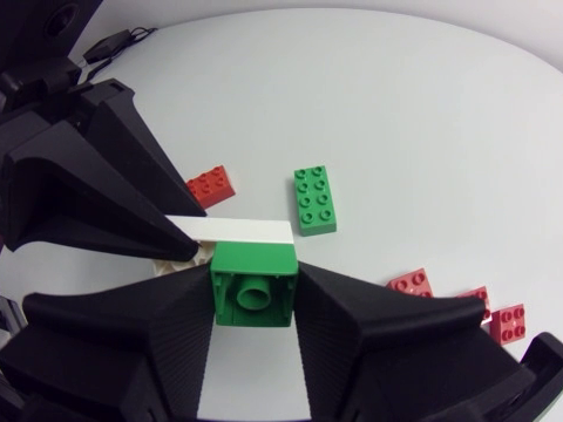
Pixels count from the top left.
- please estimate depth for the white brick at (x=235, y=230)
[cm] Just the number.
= 11.7
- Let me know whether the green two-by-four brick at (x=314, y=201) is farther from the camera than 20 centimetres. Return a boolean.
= True
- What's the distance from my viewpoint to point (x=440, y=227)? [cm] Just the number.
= 22.0
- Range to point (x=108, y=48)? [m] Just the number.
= 0.670
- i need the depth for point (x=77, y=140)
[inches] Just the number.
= 2.8
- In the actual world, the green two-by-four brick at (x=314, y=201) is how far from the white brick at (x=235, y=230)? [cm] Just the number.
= 13.3
